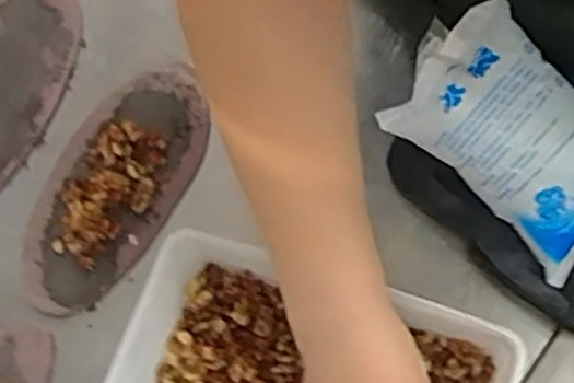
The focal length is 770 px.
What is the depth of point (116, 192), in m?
0.521
